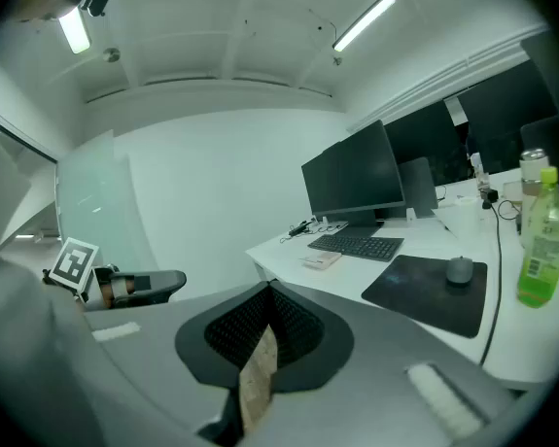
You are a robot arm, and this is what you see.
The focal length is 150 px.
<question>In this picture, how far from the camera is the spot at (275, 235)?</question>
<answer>1.79m</answer>
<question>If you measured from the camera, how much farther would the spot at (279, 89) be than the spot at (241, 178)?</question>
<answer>0.39m</answer>
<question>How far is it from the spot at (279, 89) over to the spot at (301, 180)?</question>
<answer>1.82m</answer>
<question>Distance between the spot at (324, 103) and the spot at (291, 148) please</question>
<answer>1.74m</answer>
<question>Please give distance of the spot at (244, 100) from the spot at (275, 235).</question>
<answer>2.06m</answer>
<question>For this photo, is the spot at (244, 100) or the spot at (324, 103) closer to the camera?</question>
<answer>The spot at (244, 100)</answer>
